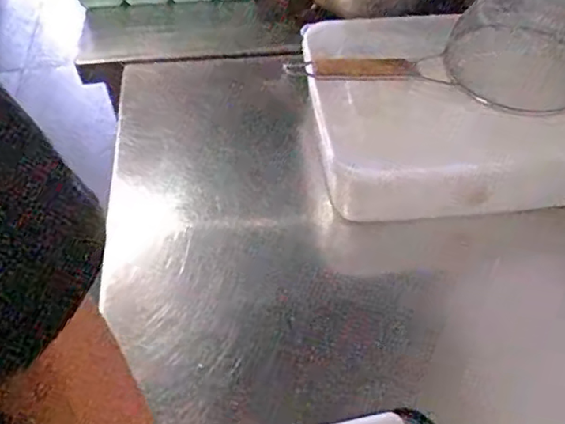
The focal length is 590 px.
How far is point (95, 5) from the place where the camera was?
2.892ft

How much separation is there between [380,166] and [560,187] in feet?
0.699

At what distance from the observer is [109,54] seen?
0.865m

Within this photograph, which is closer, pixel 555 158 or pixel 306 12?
pixel 555 158

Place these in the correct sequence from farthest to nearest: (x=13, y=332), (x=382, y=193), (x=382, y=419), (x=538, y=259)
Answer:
1. (x=538, y=259)
2. (x=382, y=193)
3. (x=382, y=419)
4. (x=13, y=332)

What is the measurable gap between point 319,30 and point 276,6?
0.165 meters

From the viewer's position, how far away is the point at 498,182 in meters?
0.621

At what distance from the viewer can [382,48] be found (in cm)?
78.0

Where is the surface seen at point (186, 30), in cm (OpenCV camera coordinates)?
(-14.6, -27.6, 90.3)

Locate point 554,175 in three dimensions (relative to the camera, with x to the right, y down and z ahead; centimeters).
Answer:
(29.4, -4.0, 62.7)

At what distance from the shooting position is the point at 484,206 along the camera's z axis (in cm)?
63.8

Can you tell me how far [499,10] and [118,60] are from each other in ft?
1.712

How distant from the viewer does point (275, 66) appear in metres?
0.812

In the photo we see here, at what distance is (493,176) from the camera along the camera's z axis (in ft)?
2.007

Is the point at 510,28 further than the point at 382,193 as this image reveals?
Yes

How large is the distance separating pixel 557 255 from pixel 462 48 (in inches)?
11.12

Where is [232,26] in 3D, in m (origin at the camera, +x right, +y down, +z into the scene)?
(-0.076, -0.284, 0.906)

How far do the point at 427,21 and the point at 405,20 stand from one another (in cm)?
2.8

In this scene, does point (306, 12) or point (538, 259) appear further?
point (306, 12)

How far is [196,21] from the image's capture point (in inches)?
35.71

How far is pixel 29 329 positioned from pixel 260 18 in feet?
2.247

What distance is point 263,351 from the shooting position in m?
0.774

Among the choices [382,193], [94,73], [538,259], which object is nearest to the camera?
[382,193]
